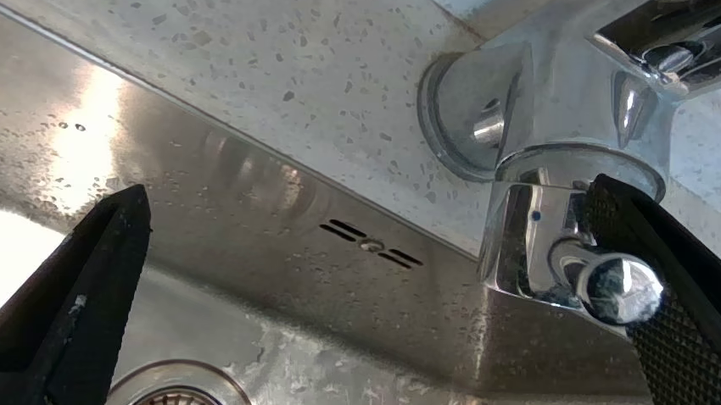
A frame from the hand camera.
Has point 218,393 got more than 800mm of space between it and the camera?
no

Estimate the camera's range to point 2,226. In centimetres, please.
31.3cm or so.

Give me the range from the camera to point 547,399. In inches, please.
It's roughly 14.9in from the lens.

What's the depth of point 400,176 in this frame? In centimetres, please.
Looks like 21.6cm.

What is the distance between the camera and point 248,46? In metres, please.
Looks like 0.189m.

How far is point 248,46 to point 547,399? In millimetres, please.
Just about 315mm.

